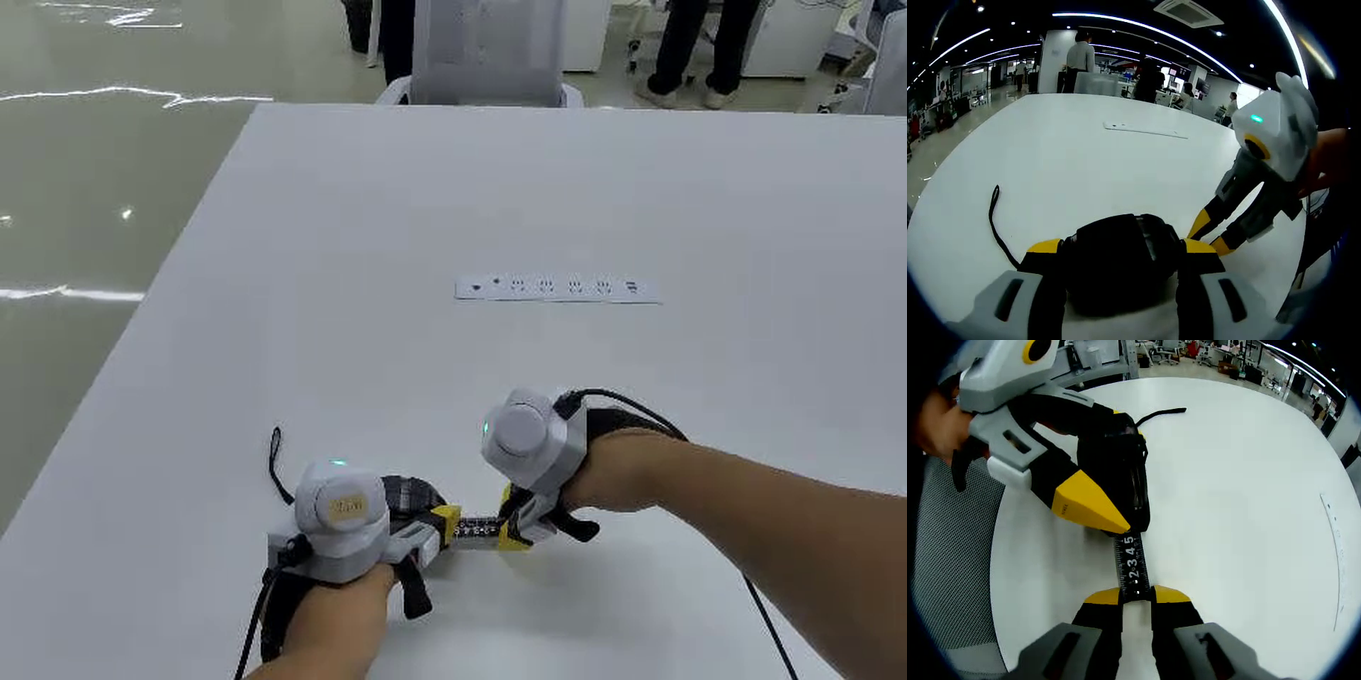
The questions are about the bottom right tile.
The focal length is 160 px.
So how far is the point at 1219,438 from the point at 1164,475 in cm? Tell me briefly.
Close to 11.8 centimeters.
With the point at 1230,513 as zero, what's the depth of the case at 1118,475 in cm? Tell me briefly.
Something like -4.5 centimeters.
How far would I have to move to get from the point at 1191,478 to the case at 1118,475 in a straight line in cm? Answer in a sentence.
They're about 10.1 centimeters apart.
